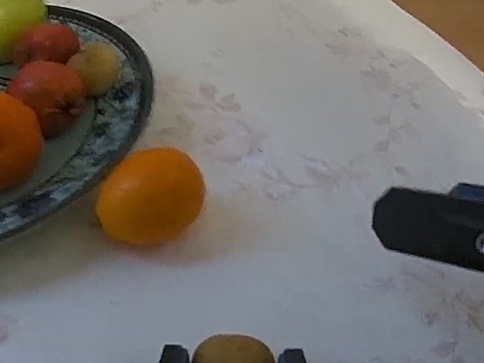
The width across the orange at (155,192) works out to 4 centimeters.
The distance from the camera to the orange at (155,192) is 14 centimeters.
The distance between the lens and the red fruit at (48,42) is 17 centimeters.
